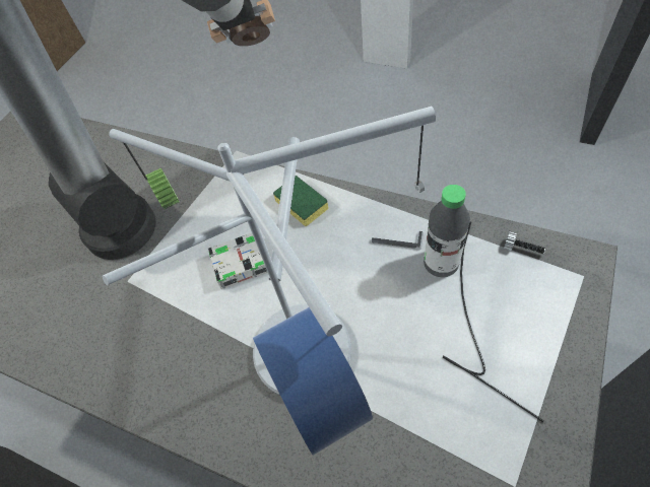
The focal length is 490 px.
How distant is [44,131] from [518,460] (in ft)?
2.465

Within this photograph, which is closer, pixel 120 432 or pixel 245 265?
pixel 245 265

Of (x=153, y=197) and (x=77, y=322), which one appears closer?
(x=77, y=322)

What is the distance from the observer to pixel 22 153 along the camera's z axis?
103.5 centimetres

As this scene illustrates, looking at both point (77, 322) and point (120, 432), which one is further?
point (120, 432)

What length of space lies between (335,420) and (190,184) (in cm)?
70.9

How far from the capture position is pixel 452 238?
680 millimetres

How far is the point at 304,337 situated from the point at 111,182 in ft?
1.828

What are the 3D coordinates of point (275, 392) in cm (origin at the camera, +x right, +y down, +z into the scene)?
(-6.9, 20.9, 68.7)

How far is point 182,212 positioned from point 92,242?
0.524 feet

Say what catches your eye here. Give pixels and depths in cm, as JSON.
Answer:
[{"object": "sponge", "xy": [304, 202], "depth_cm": 84.9}, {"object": "bolt", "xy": [527, 246], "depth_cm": 76.6}]

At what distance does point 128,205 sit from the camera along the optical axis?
2.624 ft

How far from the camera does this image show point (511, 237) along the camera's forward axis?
766mm

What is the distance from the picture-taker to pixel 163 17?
2532 millimetres

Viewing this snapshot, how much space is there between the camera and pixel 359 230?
836mm

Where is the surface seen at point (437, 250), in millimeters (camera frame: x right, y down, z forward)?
(163, 10, 713)

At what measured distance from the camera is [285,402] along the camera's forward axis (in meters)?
0.310

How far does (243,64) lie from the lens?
7.368 feet
